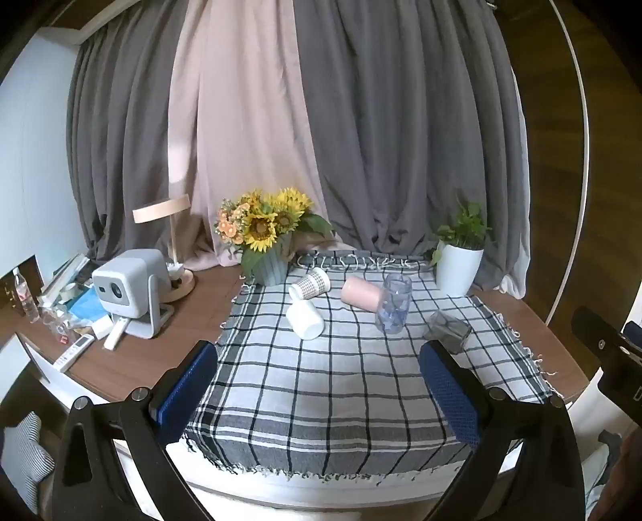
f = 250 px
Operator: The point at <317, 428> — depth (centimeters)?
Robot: approx. 31.9 centimeters
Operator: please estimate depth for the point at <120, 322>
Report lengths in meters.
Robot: approx. 0.482 meters
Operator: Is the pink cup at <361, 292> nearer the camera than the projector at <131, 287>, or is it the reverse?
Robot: the projector
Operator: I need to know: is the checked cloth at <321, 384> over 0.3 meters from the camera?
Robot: yes
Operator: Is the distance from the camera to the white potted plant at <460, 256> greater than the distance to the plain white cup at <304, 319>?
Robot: yes
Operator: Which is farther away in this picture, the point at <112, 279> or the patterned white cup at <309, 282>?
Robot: the patterned white cup at <309, 282>
